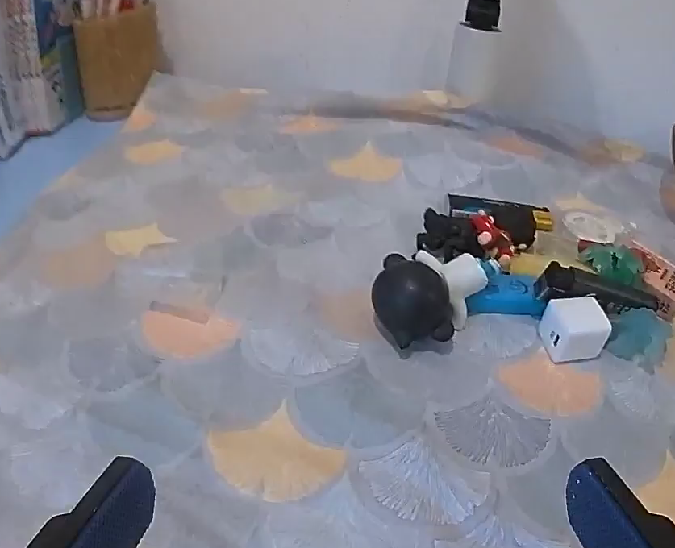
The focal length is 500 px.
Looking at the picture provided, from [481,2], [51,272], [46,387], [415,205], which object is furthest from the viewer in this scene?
[481,2]

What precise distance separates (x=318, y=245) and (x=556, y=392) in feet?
0.550

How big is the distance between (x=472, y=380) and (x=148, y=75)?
45.9 cm

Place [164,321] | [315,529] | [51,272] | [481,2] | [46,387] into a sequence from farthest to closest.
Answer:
[481,2] > [51,272] > [164,321] > [46,387] > [315,529]

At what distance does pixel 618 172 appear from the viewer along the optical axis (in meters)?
0.429

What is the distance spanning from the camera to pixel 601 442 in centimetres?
20.2

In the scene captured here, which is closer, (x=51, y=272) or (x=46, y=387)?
(x=46, y=387)

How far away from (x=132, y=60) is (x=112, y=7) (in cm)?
6.5

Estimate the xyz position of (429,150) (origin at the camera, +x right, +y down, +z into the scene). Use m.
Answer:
(0.075, -0.104, 0.400)

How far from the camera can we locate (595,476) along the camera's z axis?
0.284 ft

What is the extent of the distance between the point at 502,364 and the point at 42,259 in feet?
0.966

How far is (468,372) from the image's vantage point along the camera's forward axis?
0.236m

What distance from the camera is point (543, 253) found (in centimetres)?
31.8

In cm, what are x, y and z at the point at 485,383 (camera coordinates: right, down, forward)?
(7.3, 5.3, 23.1)

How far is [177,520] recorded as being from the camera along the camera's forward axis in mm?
168

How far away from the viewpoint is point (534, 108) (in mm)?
509

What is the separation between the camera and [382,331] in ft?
0.841

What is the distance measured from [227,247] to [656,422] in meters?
0.270

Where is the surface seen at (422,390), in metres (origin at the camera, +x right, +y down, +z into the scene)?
(0.040, 0.055, 0.227)

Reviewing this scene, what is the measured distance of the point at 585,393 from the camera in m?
0.226

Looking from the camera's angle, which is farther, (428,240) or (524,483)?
(428,240)

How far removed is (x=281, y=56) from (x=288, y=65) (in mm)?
14

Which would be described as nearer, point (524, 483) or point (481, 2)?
point (524, 483)
